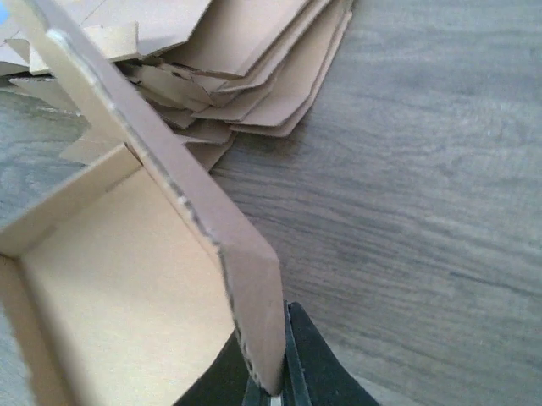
- estimated depth of point (403, 27): 32.8cm
- depth excess of point (47, 131) over point (76, 264): 14.0cm
- z offset point (42, 117) from point (36, 353): 19.9cm
- point (483, 66) depth: 28.0cm
- sensor-to-point (389, 45) distance: 32.0cm
